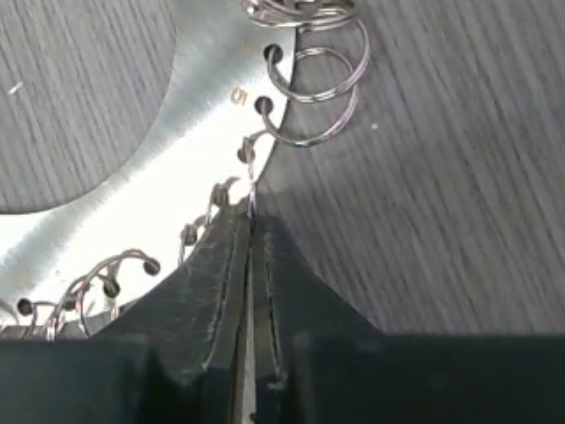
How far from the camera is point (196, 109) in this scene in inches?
6.05

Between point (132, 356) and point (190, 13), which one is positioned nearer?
point (132, 356)

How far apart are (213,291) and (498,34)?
0.277 feet

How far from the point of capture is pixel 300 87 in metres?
0.150

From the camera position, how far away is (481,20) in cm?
14.2

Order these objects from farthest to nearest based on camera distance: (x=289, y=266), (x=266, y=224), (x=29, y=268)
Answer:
1. (x=29, y=268)
2. (x=266, y=224)
3. (x=289, y=266)

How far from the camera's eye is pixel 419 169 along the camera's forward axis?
14.8 cm

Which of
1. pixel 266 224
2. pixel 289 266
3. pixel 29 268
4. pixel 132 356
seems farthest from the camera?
pixel 29 268

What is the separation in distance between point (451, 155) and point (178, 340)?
0.280 ft

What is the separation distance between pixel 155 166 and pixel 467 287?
7.3 centimetres

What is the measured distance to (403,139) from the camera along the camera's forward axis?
0.486ft

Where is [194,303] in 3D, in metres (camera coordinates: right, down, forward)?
(-0.012, 0.012, 0.095)

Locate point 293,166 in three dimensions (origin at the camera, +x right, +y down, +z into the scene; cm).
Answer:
(0.2, -1.0, 15.2)

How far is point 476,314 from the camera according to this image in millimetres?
150

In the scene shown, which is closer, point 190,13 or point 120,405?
point 120,405

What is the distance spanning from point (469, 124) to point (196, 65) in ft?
0.200

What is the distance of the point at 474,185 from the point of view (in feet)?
0.483

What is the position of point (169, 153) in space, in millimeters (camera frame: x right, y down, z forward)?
(-26, -13, 156)

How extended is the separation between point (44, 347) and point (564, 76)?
5.19 inches

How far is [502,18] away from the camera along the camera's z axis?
14.2 cm

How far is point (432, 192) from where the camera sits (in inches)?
5.85

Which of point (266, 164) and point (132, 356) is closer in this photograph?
point (132, 356)

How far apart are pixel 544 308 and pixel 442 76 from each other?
0.175 feet
